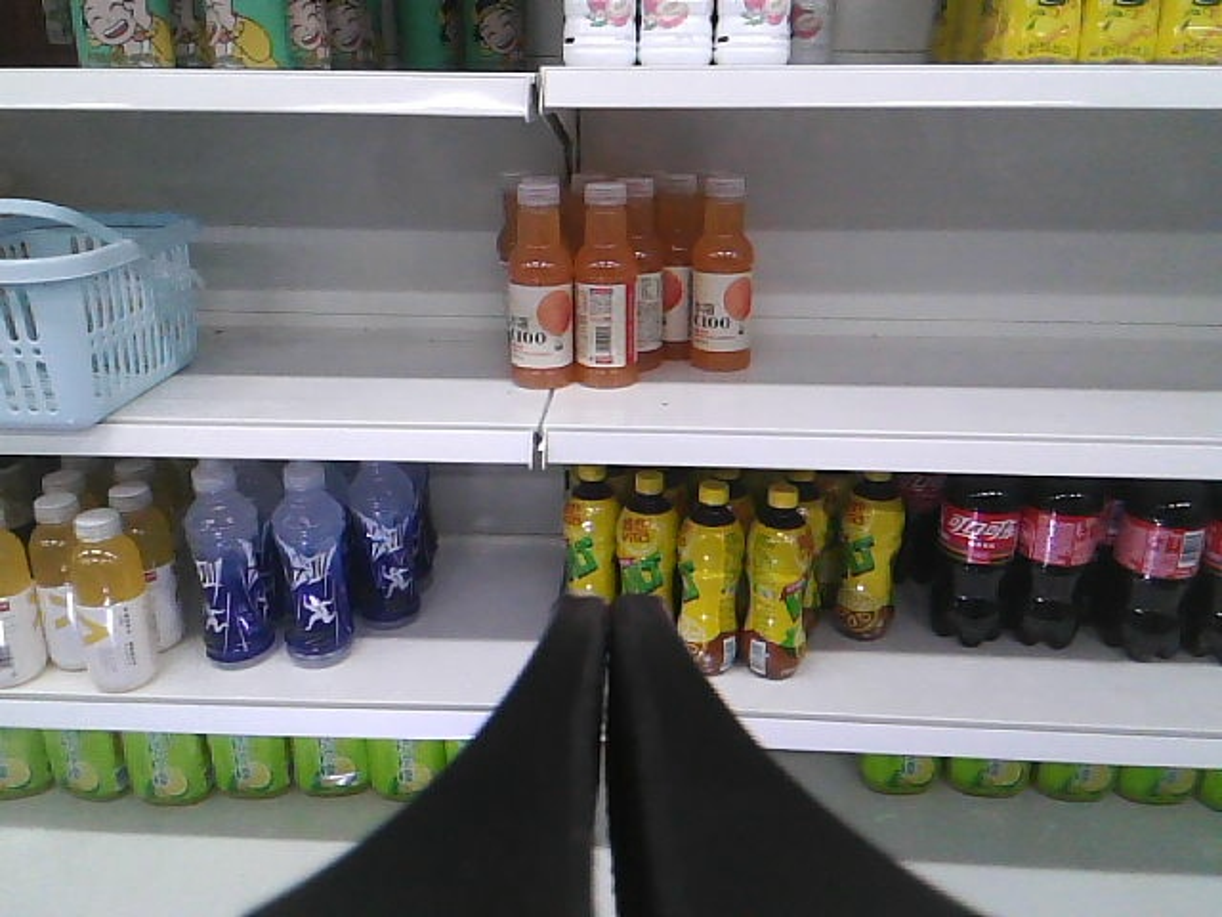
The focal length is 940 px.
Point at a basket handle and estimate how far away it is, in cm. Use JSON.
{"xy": [86, 224], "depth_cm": 80.0}
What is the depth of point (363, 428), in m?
0.849
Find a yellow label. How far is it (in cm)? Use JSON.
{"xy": [1117, 27], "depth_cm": 78.2}
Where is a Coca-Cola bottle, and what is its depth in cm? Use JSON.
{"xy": [978, 533], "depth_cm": 99.7}
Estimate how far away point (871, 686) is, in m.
0.980
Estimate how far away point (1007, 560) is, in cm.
101.0
